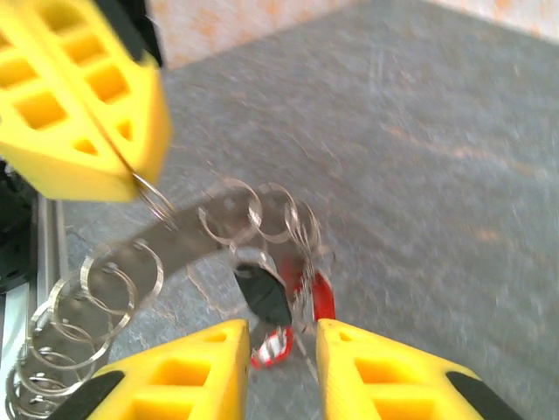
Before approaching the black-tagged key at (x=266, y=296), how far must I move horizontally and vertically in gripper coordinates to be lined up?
Move 0.7 cm left and 2.2 cm down.
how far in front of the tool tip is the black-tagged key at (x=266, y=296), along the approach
Roughly 4.2 cm ahead of the tips.
